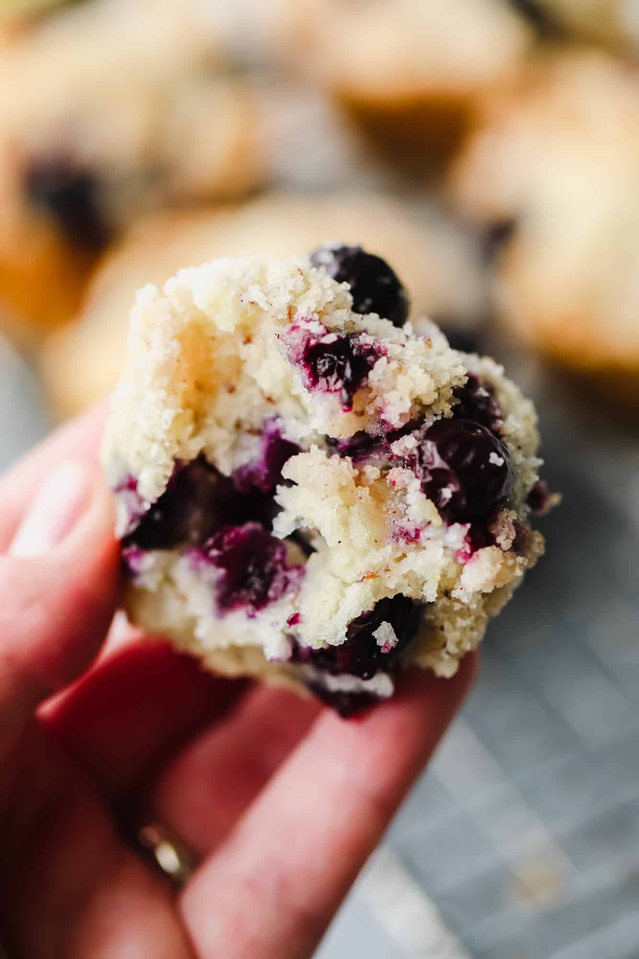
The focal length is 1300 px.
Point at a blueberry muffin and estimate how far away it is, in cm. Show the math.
Location: (314, 477)
Endpoints: (165, 285), (460, 657)
Apparent size = √((460 - 165)² + (657 - 285)²) = 475 px
Physical size ≈ 5.3 cm
Distance = focal length × physical size / apparent size = 1300 × 5.3 / 475 = 14.5 cm
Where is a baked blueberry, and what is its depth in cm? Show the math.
Location: (366, 642)
Endpoints: (318, 668), (420, 610)
Apparent size = √((420 - 318)² + (668 - 610)²) = 117 px
Physical size ≈ 1.3 cm
Distance = focal length × physical size / apparent size = 1300 × 1.3 / 117 = 14.4 cm
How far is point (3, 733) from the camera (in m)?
0.16
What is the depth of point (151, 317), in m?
0.14
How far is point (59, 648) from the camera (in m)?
0.16
